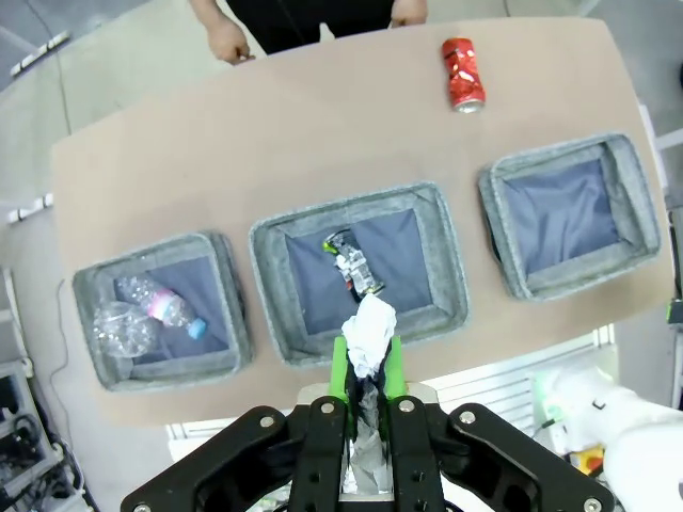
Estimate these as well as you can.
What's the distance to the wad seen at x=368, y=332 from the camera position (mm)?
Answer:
131
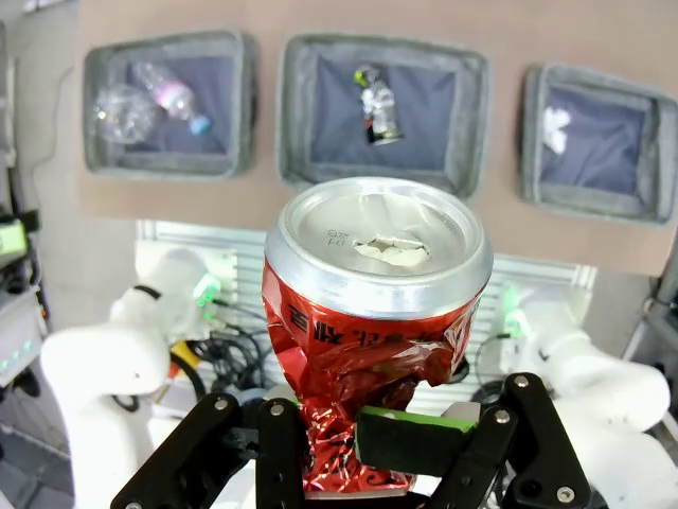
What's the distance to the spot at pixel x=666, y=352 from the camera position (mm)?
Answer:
1601
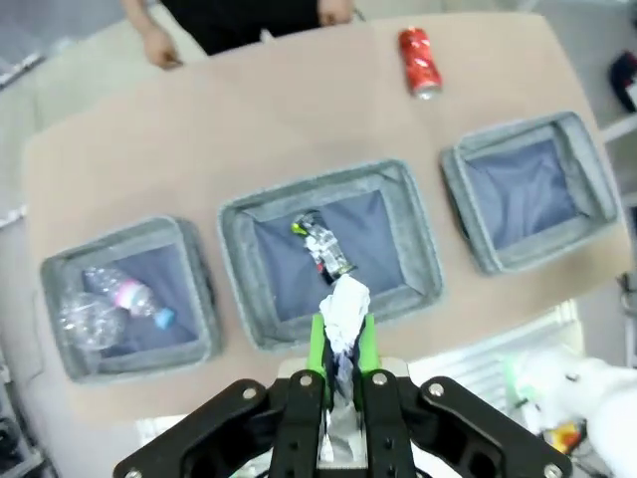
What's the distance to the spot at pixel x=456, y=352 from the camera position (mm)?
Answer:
691
